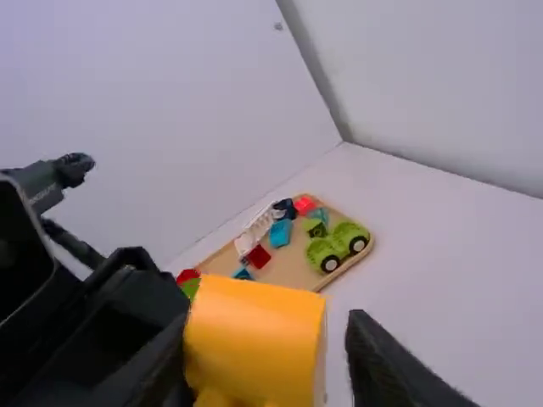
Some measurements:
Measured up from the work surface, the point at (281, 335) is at 26.3 cm.
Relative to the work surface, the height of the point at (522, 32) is 19.0 cm.
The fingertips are 24.9 cm off the work surface.
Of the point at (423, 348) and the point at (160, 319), the point at (423, 348) is lower.
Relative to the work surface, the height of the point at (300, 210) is 1.7 cm.
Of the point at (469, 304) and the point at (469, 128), the point at (469, 128) is higher.
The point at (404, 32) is 21.8 cm above the work surface.
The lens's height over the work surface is 31.6 cm.
